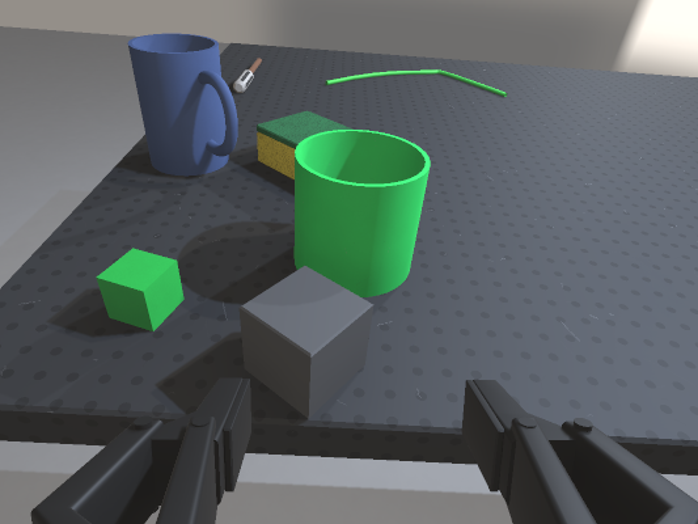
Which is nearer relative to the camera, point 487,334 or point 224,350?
point 224,350

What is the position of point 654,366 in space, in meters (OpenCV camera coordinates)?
(0.174, 0.059, 0.266)

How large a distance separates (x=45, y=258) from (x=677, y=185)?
55.9cm

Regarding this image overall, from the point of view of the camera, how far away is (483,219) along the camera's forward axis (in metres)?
0.386

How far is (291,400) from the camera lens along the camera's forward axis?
0.730 ft

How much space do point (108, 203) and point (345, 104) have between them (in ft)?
1.104

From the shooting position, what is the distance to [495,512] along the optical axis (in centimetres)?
106.8

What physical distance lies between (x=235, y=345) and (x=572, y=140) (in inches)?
18.78

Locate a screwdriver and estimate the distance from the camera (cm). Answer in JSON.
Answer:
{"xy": [245, 77], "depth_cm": 60.4}

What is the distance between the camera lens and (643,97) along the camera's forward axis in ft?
2.365

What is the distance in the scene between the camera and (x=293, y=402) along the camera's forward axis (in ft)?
0.728

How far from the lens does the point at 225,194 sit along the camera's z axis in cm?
38.7

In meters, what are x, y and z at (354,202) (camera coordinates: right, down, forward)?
(0.003, -0.032, 0.253)

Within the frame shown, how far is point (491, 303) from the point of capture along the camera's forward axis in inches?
11.81

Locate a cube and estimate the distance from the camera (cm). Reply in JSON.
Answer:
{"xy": [305, 338], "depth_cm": 20.1}

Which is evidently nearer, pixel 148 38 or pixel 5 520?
pixel 148 38

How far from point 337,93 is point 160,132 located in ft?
1.001

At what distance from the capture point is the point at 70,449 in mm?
1105

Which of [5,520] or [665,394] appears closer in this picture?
[665,394]

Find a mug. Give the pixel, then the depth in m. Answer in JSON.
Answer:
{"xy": [358, 216], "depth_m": 0.259}
